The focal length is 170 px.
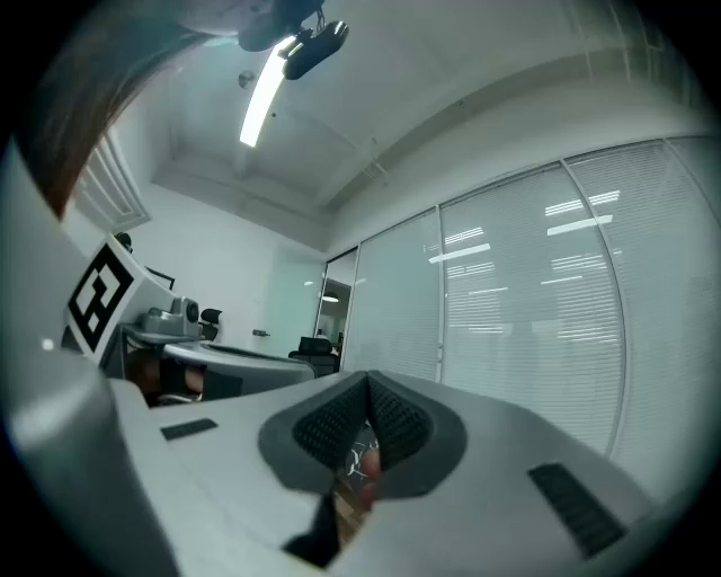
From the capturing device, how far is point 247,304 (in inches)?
80.20

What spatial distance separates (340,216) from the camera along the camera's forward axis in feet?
9.739

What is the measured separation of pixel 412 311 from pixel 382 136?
206.6cm

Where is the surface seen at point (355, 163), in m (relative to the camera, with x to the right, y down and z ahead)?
(-0.131, -1.691, 2.055)

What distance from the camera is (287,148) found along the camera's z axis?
77.81 inches

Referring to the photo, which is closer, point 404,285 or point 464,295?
point 464,295

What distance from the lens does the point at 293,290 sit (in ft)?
8.170

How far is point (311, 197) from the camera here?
2.953 m

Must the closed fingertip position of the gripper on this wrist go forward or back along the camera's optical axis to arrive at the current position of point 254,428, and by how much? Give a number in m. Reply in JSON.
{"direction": "back", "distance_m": 0.061}

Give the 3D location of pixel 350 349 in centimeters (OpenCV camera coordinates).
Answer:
(-14.9, 68.7, 174.5)

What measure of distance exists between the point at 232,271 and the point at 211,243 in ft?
1.671

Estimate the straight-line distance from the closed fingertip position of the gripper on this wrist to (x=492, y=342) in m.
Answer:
1.064

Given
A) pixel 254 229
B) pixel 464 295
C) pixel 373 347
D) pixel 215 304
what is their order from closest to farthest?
pixel 464 295 < pixel 373 347 < pixel 215 304 < pixel 254 229

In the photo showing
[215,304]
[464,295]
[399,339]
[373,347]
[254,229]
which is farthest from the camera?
[254,229]

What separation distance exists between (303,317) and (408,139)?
2952mm

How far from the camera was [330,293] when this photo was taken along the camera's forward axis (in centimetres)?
286.6

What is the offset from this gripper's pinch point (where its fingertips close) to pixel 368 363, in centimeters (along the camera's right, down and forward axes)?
(4.5, 67.4, 139.6)

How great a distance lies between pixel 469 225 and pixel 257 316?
261.6cm

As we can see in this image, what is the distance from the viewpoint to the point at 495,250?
93.7 cm

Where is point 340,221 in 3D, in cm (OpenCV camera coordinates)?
(-42.8, -114.3, 288.3)

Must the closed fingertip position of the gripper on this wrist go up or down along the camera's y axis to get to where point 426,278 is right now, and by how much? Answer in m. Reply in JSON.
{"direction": "up", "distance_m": 0.108}

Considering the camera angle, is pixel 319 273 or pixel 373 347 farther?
pixel 319 273

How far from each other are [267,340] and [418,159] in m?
3.108

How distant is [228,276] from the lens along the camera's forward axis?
6.374ft

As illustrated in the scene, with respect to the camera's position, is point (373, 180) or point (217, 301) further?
point (373, 180)

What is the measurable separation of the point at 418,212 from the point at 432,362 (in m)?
1.330

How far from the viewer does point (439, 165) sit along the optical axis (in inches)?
58.57
